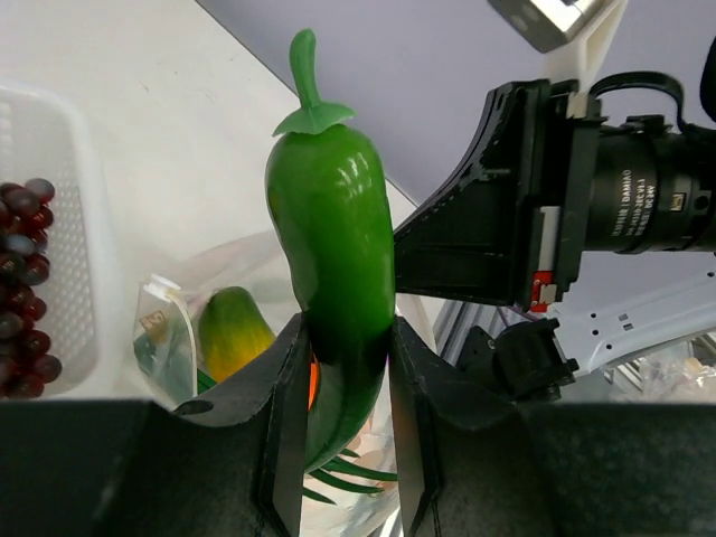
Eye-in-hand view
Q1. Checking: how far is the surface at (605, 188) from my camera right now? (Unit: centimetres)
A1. 18.6 cm.

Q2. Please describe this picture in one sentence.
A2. A black gripper holds a shiny green toy pepper above a clear plastic bag on a white table, with a white basket of dark red grapes to the left and another robot arm to the right.

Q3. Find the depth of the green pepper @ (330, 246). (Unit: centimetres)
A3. 10.7 cm.

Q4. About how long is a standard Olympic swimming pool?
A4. A standard Olympic swimming pool is 50 metres long.

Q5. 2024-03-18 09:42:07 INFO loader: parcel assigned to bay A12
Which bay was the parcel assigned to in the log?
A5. Bay A12

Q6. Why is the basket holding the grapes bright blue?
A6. It isn't blue; it's white.

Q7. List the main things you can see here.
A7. Green pepper, grapes, white basket, plastic bag, black grippers, white table

